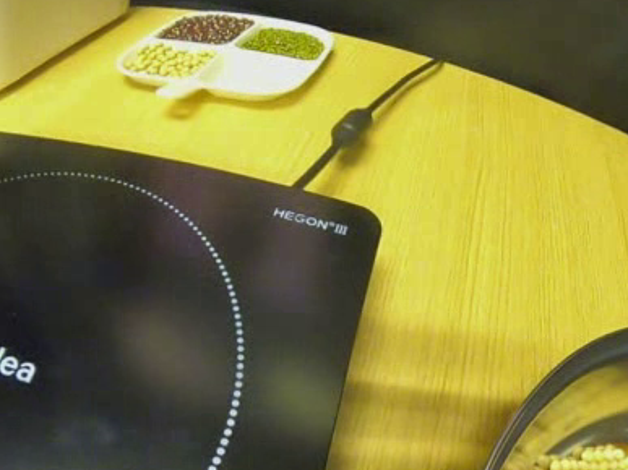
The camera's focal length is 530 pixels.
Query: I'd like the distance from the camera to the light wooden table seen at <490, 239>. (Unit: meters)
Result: about 0.298m
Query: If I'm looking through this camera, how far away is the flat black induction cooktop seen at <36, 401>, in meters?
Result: about 0.149m
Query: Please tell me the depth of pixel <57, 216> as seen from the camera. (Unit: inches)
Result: about 8.2in
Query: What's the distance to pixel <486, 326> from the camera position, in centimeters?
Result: about 25.2cm
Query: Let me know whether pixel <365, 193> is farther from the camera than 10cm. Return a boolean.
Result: true
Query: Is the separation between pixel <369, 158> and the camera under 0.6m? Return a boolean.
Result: true
